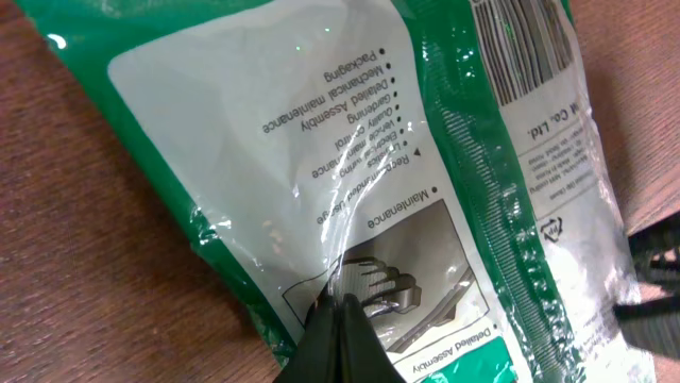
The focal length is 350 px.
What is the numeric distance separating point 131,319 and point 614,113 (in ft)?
0.610

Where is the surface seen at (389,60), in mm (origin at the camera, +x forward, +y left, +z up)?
(86, -12, 33)

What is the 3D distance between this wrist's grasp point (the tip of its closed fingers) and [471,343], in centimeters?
4.0

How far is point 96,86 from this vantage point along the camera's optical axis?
0.229 feet

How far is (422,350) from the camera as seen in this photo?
3.75 inches

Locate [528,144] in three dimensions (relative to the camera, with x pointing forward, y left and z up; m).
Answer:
(0.097, -0.053, 0.014)

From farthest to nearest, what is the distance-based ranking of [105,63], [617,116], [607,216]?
1. [617,116]
2. [607,216]
3. [105,63]

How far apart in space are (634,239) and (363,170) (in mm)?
128

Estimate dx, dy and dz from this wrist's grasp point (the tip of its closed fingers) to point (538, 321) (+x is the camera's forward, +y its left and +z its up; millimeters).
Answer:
(8, -61, -5)

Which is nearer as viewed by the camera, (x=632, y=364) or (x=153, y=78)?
(x=153, y=78)

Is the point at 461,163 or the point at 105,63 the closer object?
the point at 105,63

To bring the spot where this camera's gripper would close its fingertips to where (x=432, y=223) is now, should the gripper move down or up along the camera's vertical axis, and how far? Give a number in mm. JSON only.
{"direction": "up", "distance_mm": 25}

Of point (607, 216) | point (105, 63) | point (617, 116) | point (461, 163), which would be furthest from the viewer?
point (617, 116)

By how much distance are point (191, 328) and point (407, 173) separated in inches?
2.60

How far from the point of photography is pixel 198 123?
0.248 feet

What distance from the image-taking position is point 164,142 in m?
0.074

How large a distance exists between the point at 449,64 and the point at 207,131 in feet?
0.208

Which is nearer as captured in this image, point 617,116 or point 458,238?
point 458,238

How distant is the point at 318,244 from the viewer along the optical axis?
3.30 inches

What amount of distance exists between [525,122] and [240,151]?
7.8 centimetres

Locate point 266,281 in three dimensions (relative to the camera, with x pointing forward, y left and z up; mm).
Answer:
(82, 18, -21)

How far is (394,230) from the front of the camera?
0.290 ft

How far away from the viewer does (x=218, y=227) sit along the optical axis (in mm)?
78

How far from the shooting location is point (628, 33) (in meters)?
0.141

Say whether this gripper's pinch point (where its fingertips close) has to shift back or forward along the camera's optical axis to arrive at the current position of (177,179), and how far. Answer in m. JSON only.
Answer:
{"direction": "back", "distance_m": 0.020}

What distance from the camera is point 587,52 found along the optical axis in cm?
13.2
